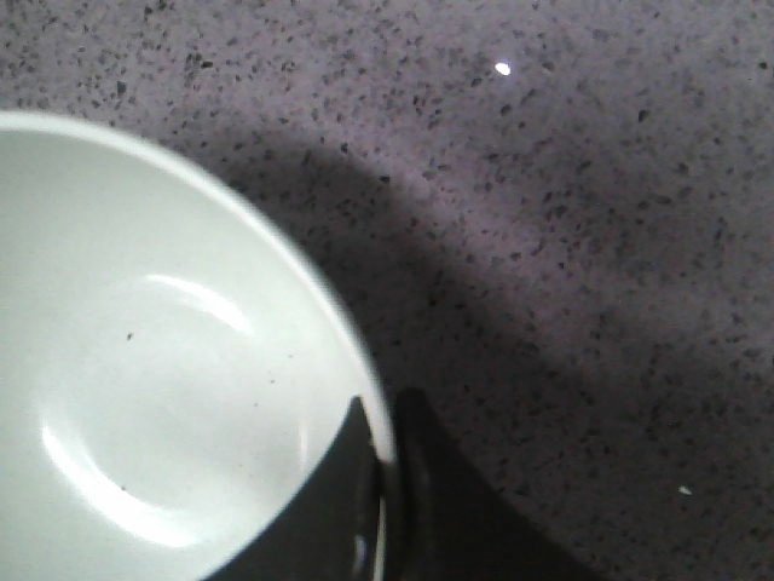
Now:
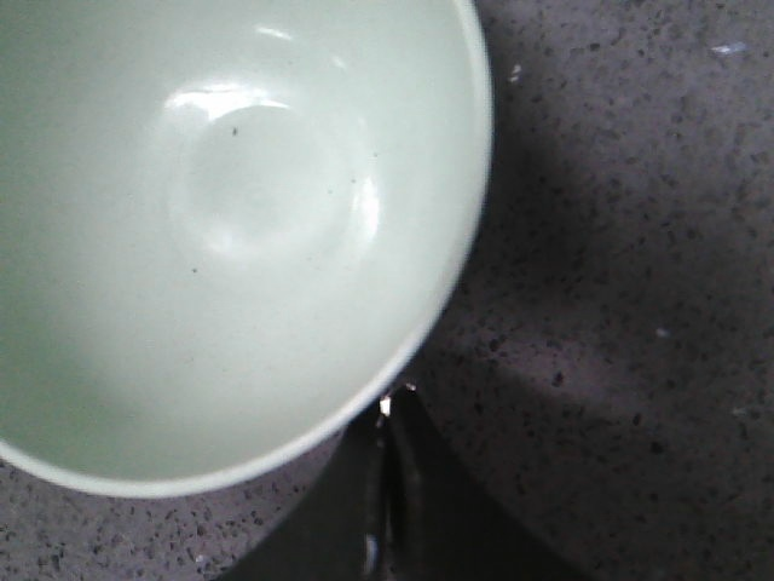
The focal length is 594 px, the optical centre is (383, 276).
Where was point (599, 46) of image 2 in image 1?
[519, 259]
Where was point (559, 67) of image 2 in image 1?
[480, 278]
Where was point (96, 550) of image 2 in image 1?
out of view
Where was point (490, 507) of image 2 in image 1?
on the gripper
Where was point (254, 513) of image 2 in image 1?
out of view
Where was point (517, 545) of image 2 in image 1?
on the gripper
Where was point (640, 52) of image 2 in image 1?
[559, 268]
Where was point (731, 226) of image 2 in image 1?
[643, 450]
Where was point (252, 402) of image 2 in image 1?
out of view
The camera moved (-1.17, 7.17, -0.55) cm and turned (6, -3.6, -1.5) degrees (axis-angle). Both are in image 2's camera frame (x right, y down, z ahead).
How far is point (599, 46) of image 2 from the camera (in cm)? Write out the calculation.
Same point in image 1: (519, 259)
Lens distortion: small
With the camera's turn undone = (519, 259) rotated by (-6, 3.6, 1.5) degrees = (559, 326)
Disparity in y = 326 - 46 = 280 px
Pixels from centre = 326 - 276 = 50 px
Depth = (focal length × move down - pixels from centre × move ahead) / disparity = (594 × 7.17 - 50 × (-0.55)) / 280 = (4258.98 - (-27.5)) / 280 = 4286.48 / 280 = 15.3 cm
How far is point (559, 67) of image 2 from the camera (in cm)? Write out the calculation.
Same point in image 1: (480, 278)
Lens distortion: small
With the camera's turn undone = (480, 278) rotated by (-6, 3.6, 1.5) degrees = (519, 344)
Disparity in y = 344 - 67 = 277 px
Pixels from centre = 344 - 276 = 68 px
Depth = (focal length × move down - pixels from centre × move ahead) / disparity = (594 × 7.17 - 68 × (-0.55)) / 277 = (4258.98 - (-37.4)) / 277 = 4296.38 / 277 = 15.5 cm
